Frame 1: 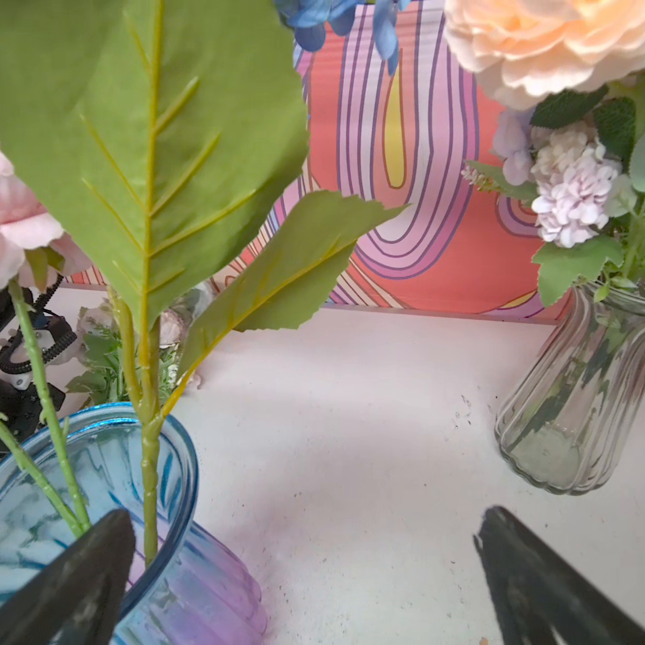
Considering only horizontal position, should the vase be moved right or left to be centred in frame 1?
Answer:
left
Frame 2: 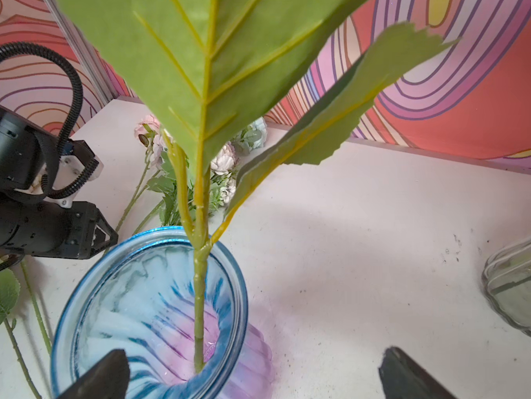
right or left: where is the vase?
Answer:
left
